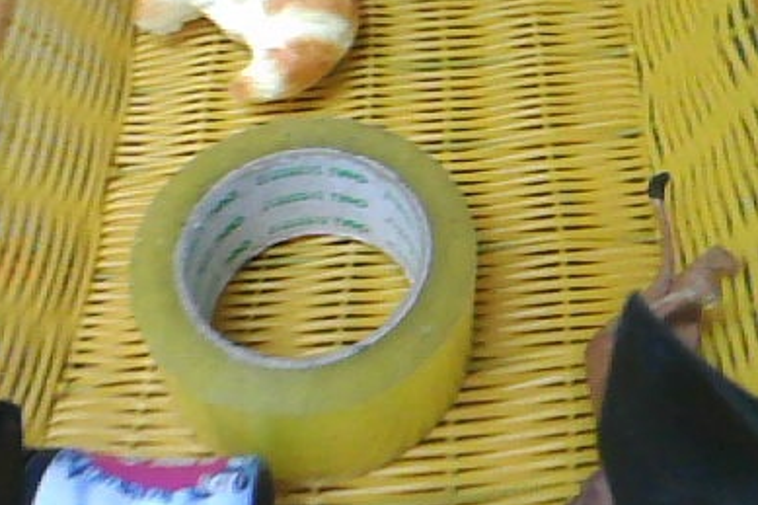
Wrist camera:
**Question:** tool tip to the tape near (336, 414), distance please
Use inches. No need to be exact.
**Answer:** about 6 in

**Question:** How far away is the yellow basket near (583, 53) from the hand's fingertips (inches)? No need to be exact.
**Answer:** about 12 in

